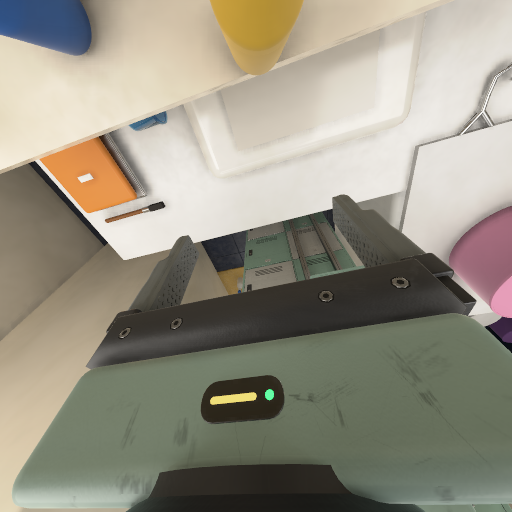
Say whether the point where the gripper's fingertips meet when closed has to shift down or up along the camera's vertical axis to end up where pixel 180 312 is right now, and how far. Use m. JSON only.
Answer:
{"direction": "down", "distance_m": 0.042}

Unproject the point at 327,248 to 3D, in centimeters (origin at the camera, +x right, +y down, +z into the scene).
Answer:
(36.3, -3.8, 98.0)

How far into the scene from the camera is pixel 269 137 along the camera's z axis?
0.554 m

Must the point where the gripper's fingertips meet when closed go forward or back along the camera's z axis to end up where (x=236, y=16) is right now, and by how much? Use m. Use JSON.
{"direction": "back", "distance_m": 0.037}

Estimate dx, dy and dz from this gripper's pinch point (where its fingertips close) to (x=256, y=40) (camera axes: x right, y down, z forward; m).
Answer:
(-0.002, -0.121, -0.023)

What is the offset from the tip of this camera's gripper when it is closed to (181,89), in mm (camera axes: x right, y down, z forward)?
(-101, -198, 104)

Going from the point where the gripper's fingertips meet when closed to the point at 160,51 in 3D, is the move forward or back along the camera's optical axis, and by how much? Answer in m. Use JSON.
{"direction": "forward", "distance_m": 0.083}

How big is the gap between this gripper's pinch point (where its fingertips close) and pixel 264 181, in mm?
631

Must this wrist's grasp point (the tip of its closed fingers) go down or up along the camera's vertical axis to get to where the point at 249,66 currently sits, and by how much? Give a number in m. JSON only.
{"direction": "up", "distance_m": 0.170}

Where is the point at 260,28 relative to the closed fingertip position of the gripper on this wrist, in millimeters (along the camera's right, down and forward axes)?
(0, -118, -32)

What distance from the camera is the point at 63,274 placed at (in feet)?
5.069

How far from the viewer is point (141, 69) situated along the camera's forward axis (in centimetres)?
24.4

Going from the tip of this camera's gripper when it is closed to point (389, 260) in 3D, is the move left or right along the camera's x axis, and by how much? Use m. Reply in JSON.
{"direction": "right", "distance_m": 0.052}

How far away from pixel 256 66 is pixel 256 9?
99mm

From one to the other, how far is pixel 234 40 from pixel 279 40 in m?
0.031

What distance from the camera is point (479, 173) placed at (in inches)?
27.18

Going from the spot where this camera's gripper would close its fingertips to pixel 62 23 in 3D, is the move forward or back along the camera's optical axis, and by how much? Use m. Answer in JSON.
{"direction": "forward", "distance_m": 0.039}

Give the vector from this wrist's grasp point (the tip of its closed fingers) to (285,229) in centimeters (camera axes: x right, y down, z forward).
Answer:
(19.6, -15.6, 114.7)

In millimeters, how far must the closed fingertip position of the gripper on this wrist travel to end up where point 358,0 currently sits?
285

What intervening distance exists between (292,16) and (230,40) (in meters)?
0.045
